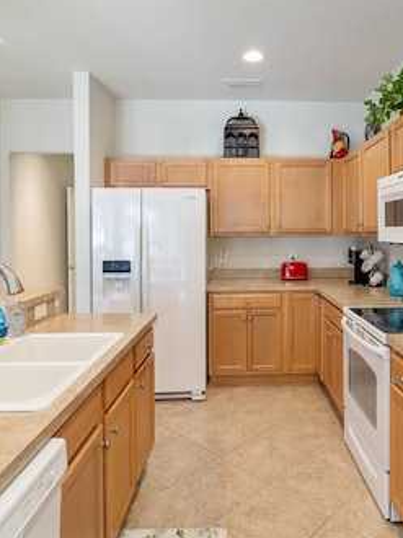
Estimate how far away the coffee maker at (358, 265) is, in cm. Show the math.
Edge pixels: (356, 246), (359, 284)
Actual size ≈ 36.2 cm
Size in the image = √((359 − 356)² + (284 − 246)²) = 38 px
Focal length ≈ 380 px
Distance from the camera = focal length × actual size ÷ size in the image = 380 × 36.2 ÷ 38 = 362.0 cm
